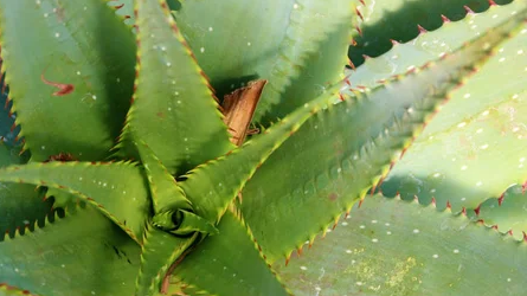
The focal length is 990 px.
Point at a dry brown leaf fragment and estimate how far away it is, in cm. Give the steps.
Position in the image: (242, 109)
Endpoints: (231, 141), (251, 82)
Size in pixels = sqrt((251 - 231)^2 + (141 - 82)^2) = 62 px
Physical size ≈ 4.1 cm
Distance from the camera = focal length * physical size / size in pixels = 990 * 4.1 / 62 = 65.5 cm
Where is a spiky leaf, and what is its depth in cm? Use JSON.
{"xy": [39, 264], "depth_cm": 59.2}
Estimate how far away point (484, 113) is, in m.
0.745
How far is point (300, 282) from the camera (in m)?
0.666
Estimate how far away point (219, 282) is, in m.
0.587
